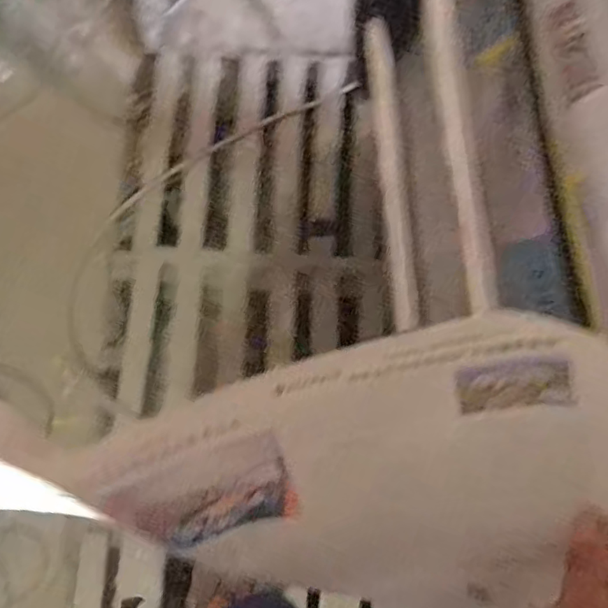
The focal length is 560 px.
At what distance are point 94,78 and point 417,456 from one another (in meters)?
1.944

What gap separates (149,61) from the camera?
196.3 centimetres

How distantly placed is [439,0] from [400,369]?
68.8 cm

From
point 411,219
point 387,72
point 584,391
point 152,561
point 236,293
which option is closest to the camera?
point 584,391

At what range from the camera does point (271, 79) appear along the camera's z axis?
2.001m

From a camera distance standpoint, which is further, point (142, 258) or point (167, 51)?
point (167, 51)

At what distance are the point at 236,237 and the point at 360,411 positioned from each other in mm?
1393

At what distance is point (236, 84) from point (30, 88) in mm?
699

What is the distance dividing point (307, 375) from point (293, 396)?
0.017 m

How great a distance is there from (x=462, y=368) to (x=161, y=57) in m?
1.816

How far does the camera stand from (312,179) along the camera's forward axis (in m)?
1.770

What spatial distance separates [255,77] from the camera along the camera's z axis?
6.552 ft

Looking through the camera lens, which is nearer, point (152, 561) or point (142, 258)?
point (152, 561)

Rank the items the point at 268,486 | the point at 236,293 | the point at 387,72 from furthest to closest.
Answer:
the point at 236,293 > the point at 387,72 > the point at 268,486

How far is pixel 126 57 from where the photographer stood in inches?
76.66

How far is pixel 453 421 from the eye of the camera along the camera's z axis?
1.143 feet

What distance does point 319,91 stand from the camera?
77.08 inches

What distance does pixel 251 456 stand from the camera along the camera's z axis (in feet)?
1.187

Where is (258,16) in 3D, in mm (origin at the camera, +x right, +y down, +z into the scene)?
(-175, -996, 2080)

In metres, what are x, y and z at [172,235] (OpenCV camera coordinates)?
(-0.395, -0.197, 1.642)

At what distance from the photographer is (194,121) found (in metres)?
1.864

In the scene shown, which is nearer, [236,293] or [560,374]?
[560,374]

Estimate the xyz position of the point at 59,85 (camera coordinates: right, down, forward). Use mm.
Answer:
(-837, -738, 1885)
